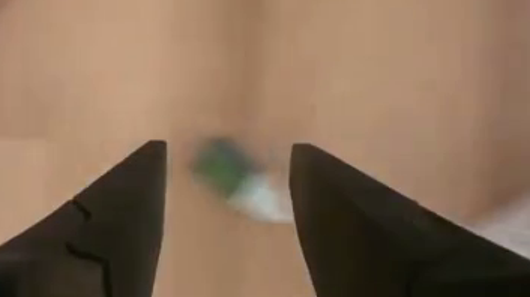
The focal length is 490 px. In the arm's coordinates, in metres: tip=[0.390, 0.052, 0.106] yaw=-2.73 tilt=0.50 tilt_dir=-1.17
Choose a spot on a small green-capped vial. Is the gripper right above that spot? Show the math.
Small green-capped vial: at (239, 177)
Going straight down, the gripper lands at: (214, 153)
Error right in the image ≈ 0.011 m
Error up in the image ≈ -0.011 m
Image right, in the arm's axes = (cos(yaw), sin(yaw)) = (cos(-2.73), sin(-2.73)) = (-0.916, -0.400)
Image up, in the arm's axes = (-sin(yaw), cos(yaw)) = (0.400, -0.916)
Move = error right * image right + error up * image up = 0.011 * (-0.916, -0.400) + (-0.011) * (0.400, -0.916) = (-0.014, 0.006) m
Target = tip + move = (0.390, 0.052) + (-0.014, 0.006) = (0.376, 0.058) m
Length of the move = sqrt((-0.014)^2 + 0.006^2) = 0.015 m
Lined up (within 0.02 m)? 0.015 < 0.02, so yes
